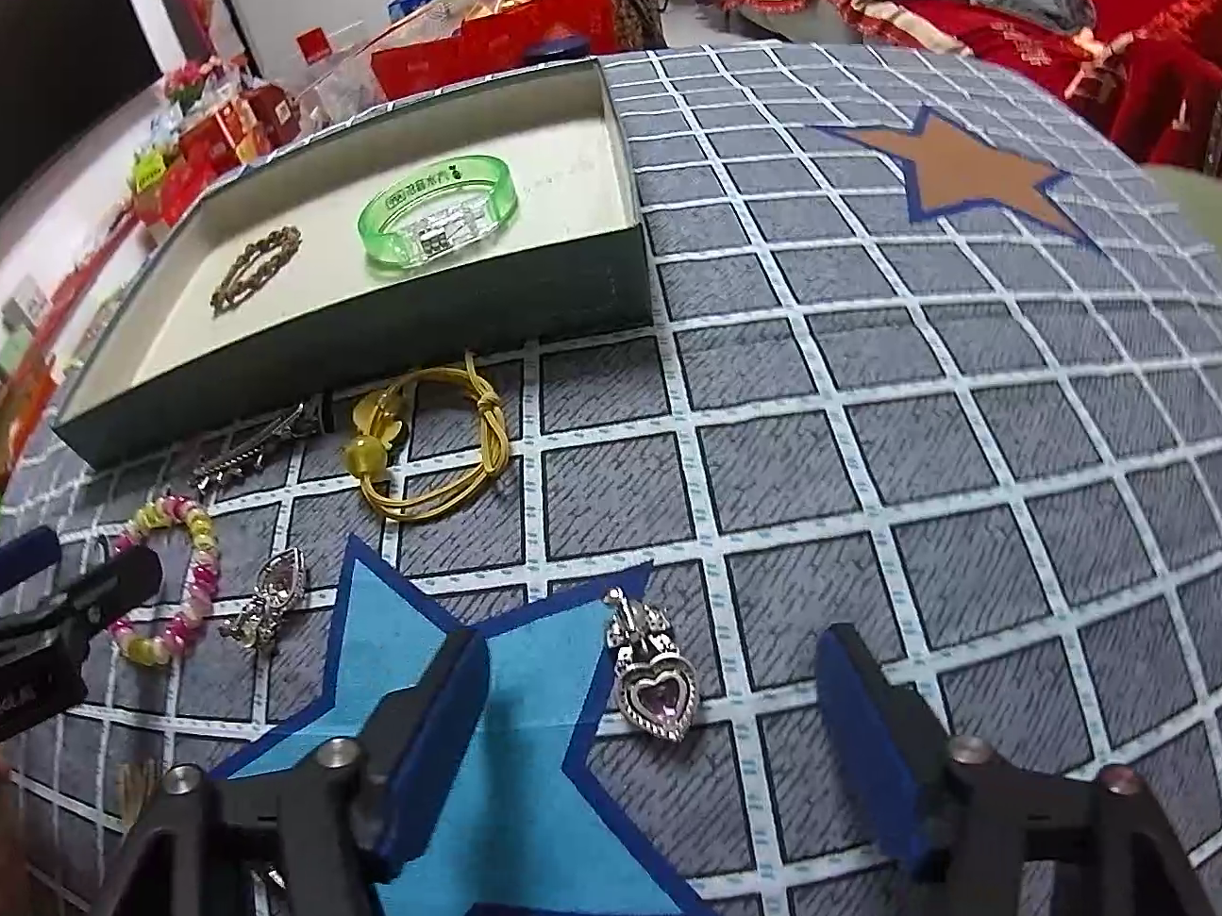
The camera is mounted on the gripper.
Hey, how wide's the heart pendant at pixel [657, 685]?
1.6 cm

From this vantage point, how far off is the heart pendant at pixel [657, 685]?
12.1 cm

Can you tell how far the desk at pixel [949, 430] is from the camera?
15.1 cm

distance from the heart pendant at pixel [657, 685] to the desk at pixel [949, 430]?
10.8 cm

